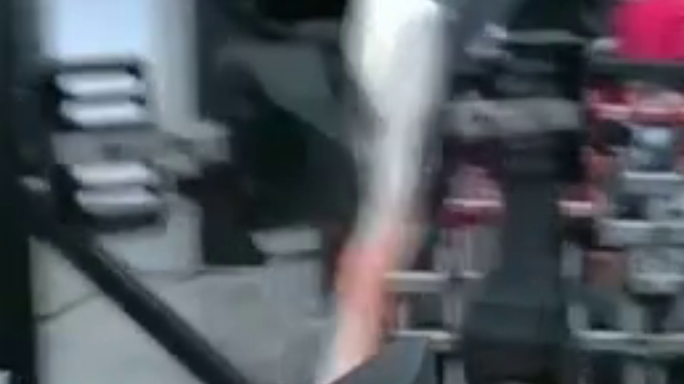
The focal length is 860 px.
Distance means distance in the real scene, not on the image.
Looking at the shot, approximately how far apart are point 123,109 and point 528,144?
0.449ft

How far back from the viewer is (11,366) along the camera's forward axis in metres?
0.628

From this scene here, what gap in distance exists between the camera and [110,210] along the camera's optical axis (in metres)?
0.294

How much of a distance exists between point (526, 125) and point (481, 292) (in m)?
0.325

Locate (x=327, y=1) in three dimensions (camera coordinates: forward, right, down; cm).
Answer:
(30.1, -0.3, -6.5)

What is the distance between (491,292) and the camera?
0.605 m

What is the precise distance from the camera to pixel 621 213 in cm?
215.4

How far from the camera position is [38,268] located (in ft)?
2.040

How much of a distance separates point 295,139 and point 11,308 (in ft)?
1.420

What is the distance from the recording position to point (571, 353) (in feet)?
1.988

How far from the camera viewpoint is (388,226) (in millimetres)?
210

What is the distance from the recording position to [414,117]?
0.202m

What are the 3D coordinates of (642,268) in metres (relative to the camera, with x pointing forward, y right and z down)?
(2.153, 0.790, 0.202)

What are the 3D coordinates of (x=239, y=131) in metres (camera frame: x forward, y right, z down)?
(0.271, -0.029, -0.018)

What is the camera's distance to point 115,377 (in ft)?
10.879
